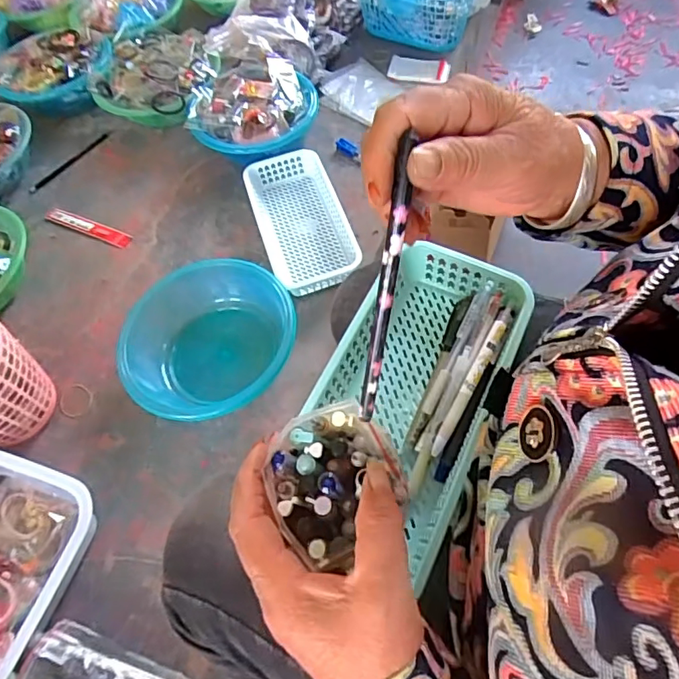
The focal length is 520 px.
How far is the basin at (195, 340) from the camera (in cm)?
69.3
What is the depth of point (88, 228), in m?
0.869
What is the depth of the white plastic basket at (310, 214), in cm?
83.0
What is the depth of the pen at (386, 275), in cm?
23.9
